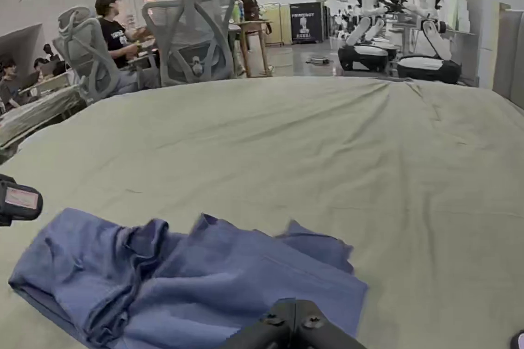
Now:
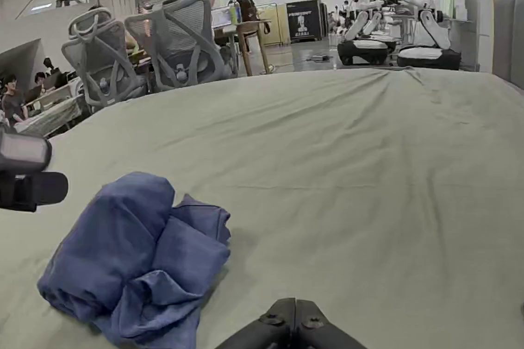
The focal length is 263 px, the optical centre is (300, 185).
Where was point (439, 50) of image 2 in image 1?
[440, 61]
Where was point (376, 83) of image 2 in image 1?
[376, 94]
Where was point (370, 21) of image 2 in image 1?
[372, 27]
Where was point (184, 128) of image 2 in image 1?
[178, 130]
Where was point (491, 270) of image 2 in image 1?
[481, 302]
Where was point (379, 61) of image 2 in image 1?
[379, 68]
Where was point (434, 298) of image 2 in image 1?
[424, 329]
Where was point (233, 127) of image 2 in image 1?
[229, 133]
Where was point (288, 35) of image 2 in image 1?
[289, 36]
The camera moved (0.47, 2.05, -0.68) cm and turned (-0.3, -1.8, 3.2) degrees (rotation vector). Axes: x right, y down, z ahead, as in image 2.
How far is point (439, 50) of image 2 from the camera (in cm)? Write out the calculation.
Same point in image 1: (440, 61)
Lens distortion: too large to triangulate
Depth by eye ≈ 234.8 cm
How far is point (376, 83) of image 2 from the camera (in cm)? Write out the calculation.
Same point in image 1: (376, 94)
Lens distortion: too large to triangulate
Depth by eye ≈ 75.5 cm
